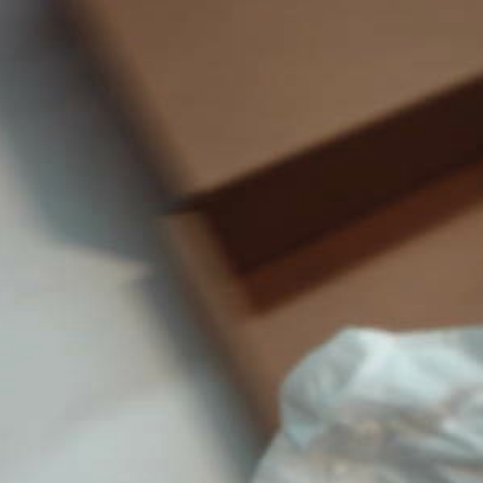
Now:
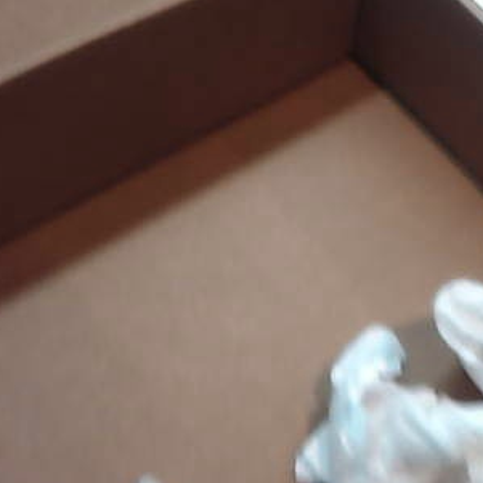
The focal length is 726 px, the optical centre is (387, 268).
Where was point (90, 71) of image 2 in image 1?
[420, 116]
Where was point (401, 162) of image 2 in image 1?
out of view
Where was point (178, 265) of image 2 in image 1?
[443, 272]
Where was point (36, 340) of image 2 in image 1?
[340, 319]
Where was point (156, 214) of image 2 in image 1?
[424, 229]
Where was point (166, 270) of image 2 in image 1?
[433, 275]
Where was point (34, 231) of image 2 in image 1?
[334, 233]
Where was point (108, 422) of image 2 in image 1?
hidden
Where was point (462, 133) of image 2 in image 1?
out of view
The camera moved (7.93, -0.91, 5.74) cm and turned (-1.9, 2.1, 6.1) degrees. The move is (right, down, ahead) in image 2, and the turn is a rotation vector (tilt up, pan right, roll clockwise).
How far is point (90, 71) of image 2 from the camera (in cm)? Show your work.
Same point in image 1: (420, 116)
Lens distortion: small
Corrected for the turn = (420, 116) rotated by (1.9, -2.1, -6.1) degrees = (376, 90)
Shift in x = 376 - 90 = 286 px
Pixels from centre = 376 - 387 = -11 px
Depth = (focal length * move right - pixels from centre * move ahead) / shift = (726 * 7.93 - (-11) * 5.74) / 286 = (5757.18 - (-63.14)) / 286 = 5820.32 / 286 = 20.4 cm
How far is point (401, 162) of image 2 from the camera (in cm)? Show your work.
Same point in image 1: out of view, so can't triangulate
Estimated depth: about 26.9 cm
